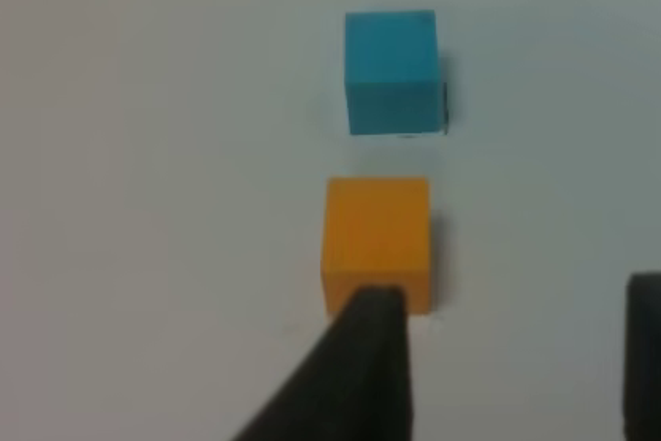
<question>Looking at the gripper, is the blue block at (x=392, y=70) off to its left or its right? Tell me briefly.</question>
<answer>For the blue block at (x=392, y=70), it's left.</answer>
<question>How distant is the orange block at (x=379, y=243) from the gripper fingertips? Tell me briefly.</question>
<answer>Around 23.9 centimeters, I'd say.</answer>
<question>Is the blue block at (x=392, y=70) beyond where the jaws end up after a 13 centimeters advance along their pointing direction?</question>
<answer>yes</answer>
